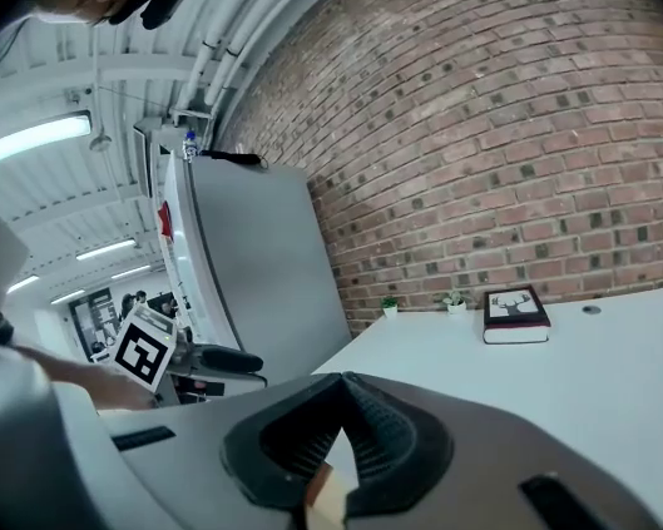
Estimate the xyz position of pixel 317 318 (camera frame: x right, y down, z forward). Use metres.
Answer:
(-0.059, 0.224, 0.770)

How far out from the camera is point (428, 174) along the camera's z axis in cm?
56.3

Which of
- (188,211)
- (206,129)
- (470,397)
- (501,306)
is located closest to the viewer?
(470,397)

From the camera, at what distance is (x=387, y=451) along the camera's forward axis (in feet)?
0.180

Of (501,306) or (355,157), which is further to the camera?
(355,157)

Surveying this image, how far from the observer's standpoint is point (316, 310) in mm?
773

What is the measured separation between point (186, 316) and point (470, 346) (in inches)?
46.25

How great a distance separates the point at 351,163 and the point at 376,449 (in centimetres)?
85.5

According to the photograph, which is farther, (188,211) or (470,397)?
(188,211)

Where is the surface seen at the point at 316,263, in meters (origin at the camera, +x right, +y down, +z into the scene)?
(-0.065, -0.006, 0.817)

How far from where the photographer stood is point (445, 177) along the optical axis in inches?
20.75

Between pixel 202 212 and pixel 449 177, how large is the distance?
768 mm

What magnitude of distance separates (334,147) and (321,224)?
0.365 metres

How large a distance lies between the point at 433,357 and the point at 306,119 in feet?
3.687

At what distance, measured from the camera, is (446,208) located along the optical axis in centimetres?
54.9

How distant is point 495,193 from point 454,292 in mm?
336

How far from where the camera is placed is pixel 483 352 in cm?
33.4

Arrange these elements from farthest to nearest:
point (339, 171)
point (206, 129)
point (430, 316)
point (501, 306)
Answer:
point (206, 129) > point (339, 171) > point (430, 316) > point (501, 306)

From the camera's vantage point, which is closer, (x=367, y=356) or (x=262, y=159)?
(x=367, y=356)

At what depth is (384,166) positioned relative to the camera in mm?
658

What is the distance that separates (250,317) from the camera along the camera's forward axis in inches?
22.42

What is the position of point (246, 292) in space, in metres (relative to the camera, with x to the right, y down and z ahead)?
(-0.274, 0.085, 0.579)

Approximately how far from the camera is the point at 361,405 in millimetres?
78
